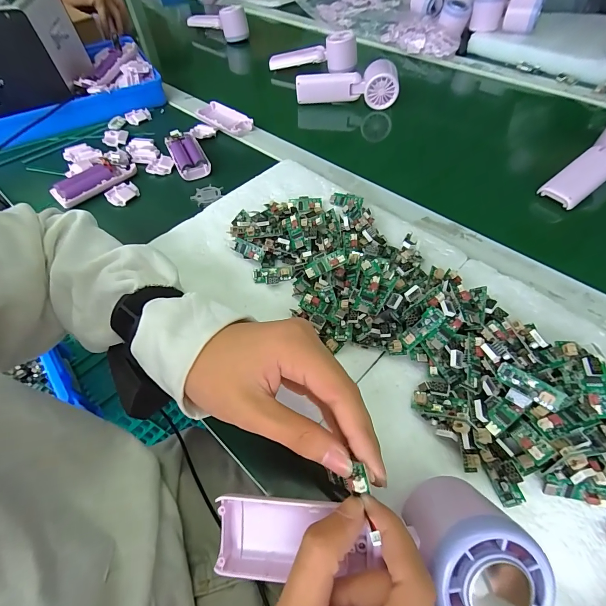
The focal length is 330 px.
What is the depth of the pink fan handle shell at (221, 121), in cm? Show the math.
Edge pixels: (202, 108), (251, 131)
Actual span ≈ 8.7 cm
Span in the image = sqrt((251 - 202)^2 + (131 - 108)^2) = 54 px
Distance = focal length * actual span / span in the image = 330 * 8.7 / 54 = 53.2 cm
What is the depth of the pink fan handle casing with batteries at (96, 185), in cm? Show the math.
Edge pixels: (57, 201), (133, 163)
Actual span ≈ 11.5 cm
Span in the image = sqrt((133 - 57)^2 + (201 - 163)^2) = 85 px
Distance = focal length * actual span / span in the image = 330 * 11.5 / 85 = 44.6 cm
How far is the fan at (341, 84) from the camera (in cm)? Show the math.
Edge pixels: (297, 101), (398, 81)
Actual span ≈ 17.3 cm
Span in the image = sqrt((398 - 297)^2 + (101 - 81)^2) = 103 px
Distance = focal length * actual span / span in the image = 330 * 17.3 / 103 = 55.4 cm
